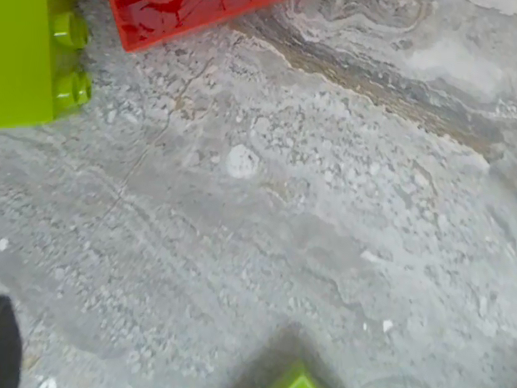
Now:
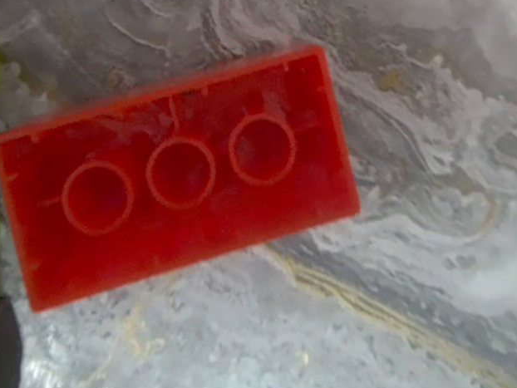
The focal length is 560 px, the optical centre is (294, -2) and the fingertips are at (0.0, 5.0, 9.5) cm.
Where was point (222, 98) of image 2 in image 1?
out of view
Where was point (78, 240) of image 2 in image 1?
[149, 8]
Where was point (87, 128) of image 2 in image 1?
out of view
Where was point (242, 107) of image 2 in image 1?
out of view
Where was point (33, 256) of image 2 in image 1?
[122, 17]
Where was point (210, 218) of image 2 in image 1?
out of view
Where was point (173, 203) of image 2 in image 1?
out of view
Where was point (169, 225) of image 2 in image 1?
out of view
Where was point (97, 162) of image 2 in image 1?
out of view
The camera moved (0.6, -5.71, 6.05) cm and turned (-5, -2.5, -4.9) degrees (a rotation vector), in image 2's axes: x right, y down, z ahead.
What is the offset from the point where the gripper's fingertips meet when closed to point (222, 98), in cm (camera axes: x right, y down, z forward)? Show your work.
Same point in image 1: out of view, so can't triangulate
Estimated depth ~ 11.0 cm
Right of the camera ~ -1.4 cm
Down from the camera ~ 1.8 cm
Offset = (right, down, depth) - fingertips = (-1.4, 1.8, 11.0) - (0.0, 5.0, 9.5) = (-1.4, -3.2, 1.5) cm
If I closed now, would that point be between the fingertips? no
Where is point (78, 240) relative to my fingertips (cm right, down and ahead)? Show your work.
Same point in image 1: (149, 8)
Lens distortion: small
Corrected for the turn = (149, 8) rotated by (5, 2.5, 4.9) degrees = (176, -52)
Shift in y = -52 - 240 = -292 px
Pixels from centre = -52 - (-2) = -50 px
Depth = (focal length * move down - pixels from centre * move ahead) / shift = (560 * (-5.71) - (-50) * 6.05) / (-292) = (-3197.6 - (-302.5)) / (-292) = -2895.1 / (-292) = 9.9 cm
Right of the camera ~ -3.8 cm
Down from the camera ~ 4.0 cm
Offset = (right, down, depth) - fingertips = (-3.8, 4.0, 9.9) - (0.0, 5.0, 9.5) = (-3.8, -1.0, 0.4) cm
If I closed now, would that point be between the fingertips? maybe
